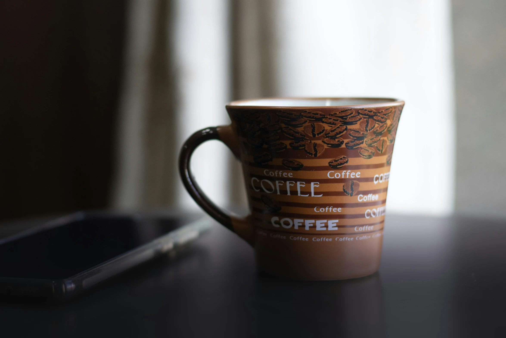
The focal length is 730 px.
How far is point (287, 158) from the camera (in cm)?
36.6
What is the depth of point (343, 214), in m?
0.367
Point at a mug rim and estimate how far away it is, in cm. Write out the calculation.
Pixel: (313, 107)
Edge pixels: (225, 105), (404, 102)
Size in pixels = √((404 − 225)² + (105 − 102)²) = 179 px
Actual size ≈ 9.5 cm
Depth = focal length × actual size / size in pixels = 730 × 9.5 / 179 = 38.7 cm
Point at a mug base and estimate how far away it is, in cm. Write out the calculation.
Pixel: (317, 258)
Edge pixels: (256, 256), (380, 258)
Size in pixels = √((380 − 256)² + (258 − 256)²) = 124 px
Actual size ≈ 6.4 cm
Depth = focal length × actual size / size in pixels = 730 × 6.4 / 124 = 37.7 cm
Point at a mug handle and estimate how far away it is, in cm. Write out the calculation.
Pixel: (197, 191)
Edge pixels: (198, 131), (251, 244)
Size in pixels = √((251 − 198)² + (244 − 131)²) = 125 px
Actual size ≈ 7.1 cm
Depth = focal length × actual size / size in pixels = 730 × 7.1 / 125 = 41.5 cm
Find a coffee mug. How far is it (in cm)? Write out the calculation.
Pixel: (308, 181)
Edge pixels: (244, 101), (376, 269)
Size in pixels = √((376 − 244)² + (269 − 101)²) = 214 px
Actual size ≈ 10.9 cm
Depth = focal length × actual size / size in pixels = 730 × 10.9 / 214 = 37.2 cm
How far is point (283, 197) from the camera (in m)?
0.370
